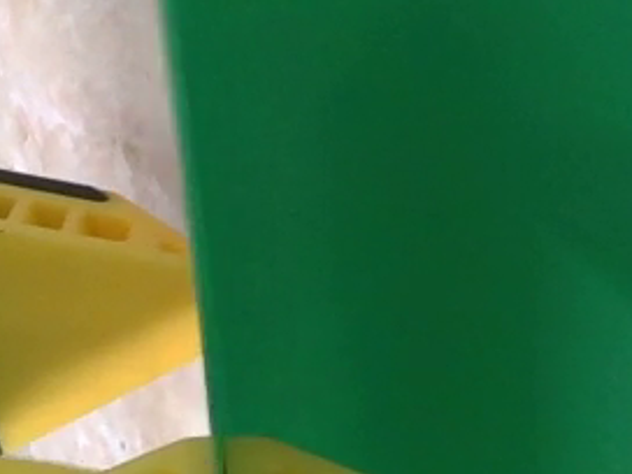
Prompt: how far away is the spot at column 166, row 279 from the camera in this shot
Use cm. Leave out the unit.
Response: 16.3

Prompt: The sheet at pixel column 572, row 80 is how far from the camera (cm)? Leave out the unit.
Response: 10.6

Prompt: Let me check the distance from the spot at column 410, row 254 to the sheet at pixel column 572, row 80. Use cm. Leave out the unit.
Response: 3.9

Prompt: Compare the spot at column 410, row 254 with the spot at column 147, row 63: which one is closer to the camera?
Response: spot at column 410, row 254

